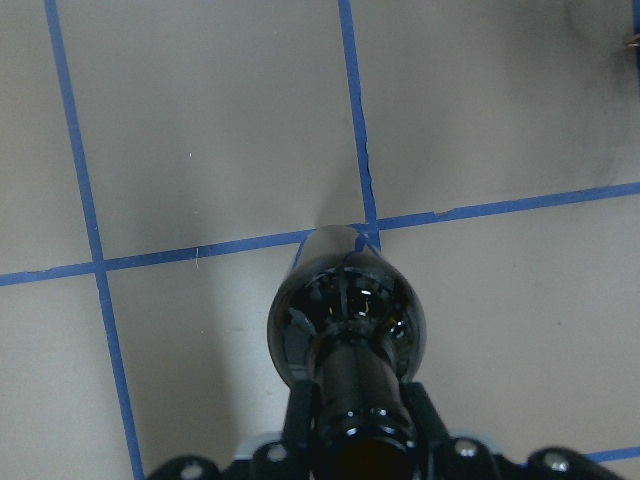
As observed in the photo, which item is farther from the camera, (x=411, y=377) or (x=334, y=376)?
(x=411, y=377)

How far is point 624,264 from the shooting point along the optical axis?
40.3 cm

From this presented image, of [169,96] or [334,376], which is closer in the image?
[334,376]

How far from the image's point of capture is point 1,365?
41.4 cm

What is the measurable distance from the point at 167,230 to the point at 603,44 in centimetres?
40.2

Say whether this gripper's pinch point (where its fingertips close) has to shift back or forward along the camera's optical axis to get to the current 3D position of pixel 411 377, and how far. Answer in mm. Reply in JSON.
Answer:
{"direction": "forward", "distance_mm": 47}

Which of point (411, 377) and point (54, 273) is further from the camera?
point (54, 273)

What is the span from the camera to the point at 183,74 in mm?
388

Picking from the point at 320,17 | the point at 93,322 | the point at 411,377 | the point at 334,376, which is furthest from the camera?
the point at 93,322

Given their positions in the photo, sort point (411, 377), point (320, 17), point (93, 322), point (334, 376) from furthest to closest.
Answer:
point (93, 322), point (320, 17), point (411, 377), point (334, 376)

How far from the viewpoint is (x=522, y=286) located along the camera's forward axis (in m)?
0.405

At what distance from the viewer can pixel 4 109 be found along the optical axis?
15.41 inches

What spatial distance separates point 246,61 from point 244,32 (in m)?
0.024

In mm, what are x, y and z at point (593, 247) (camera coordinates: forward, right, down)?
(401, 233, 9)

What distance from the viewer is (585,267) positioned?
0.403 m

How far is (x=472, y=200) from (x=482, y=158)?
3.7cm

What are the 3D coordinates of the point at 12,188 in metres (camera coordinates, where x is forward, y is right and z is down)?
(0.398, -0.272, -0.042)

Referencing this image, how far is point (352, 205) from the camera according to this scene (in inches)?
15.69

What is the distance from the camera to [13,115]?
1.286 ft

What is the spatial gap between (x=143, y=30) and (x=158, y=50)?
20 mm

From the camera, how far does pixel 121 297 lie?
1.336 ft

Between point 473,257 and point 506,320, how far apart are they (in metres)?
0.064

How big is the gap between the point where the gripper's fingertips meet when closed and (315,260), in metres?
0.074

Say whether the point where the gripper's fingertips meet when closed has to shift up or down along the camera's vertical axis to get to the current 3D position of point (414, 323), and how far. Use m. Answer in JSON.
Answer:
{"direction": "up", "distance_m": 0.022}

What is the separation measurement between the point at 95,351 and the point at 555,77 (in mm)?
465

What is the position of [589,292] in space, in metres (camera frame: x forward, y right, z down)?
(0.405, 0.232, 0.049)

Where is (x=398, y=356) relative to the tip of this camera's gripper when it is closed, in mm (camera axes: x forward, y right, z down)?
(34, 20, -10)
